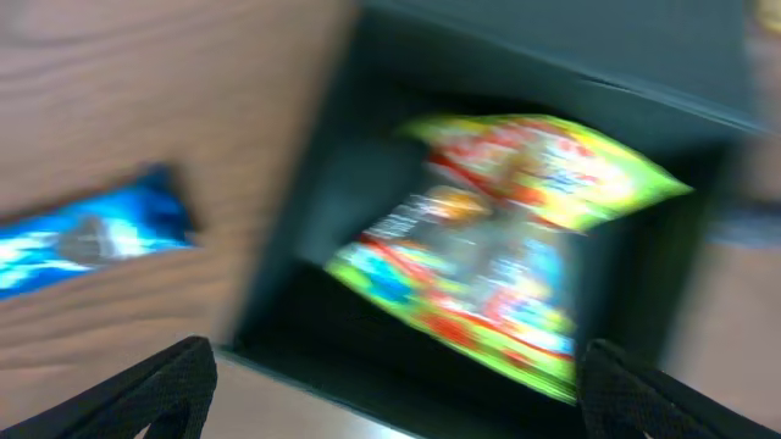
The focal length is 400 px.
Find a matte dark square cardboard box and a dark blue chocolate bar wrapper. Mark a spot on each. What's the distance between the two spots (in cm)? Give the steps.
Matte dark square cardboard box: pixel (625, 77), depth ≈ 17.5 cm
Dark blue chocolate bar wrapper: pixel (128, 223), depth ≈ 23.1 cm
Difference across the image ≈ 26.7 cm
Depth difference = 23.1 - 17.5 = 5.6 cm
Distance = sqrt(difference across the image^2 + depth difference^2) = sqrt(26.7^2 + 5.6^2) = 27.3 cm
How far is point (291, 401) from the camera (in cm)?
25.5
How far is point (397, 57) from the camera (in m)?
0.229
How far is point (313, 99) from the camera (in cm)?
26.9
